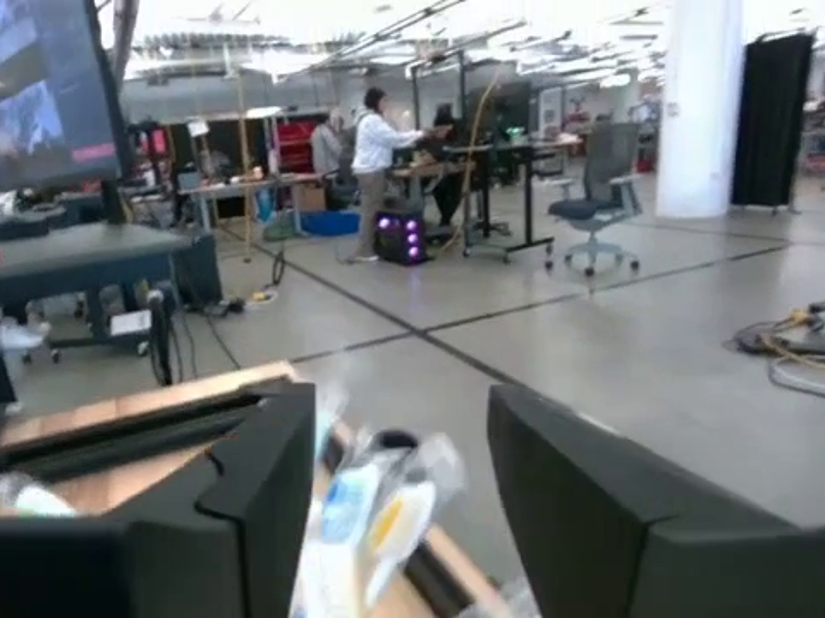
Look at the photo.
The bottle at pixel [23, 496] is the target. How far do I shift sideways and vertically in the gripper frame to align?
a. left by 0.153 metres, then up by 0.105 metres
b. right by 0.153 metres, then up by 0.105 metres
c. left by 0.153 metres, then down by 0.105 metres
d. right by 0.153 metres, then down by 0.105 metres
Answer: c. left by 0.153 metres, then down by 0.105 metres
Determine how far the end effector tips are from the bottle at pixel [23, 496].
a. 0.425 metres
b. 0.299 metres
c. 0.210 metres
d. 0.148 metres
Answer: c. 0.210 metres
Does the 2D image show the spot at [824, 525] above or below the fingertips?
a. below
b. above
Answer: a. below
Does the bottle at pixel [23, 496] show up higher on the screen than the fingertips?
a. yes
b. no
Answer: b. no
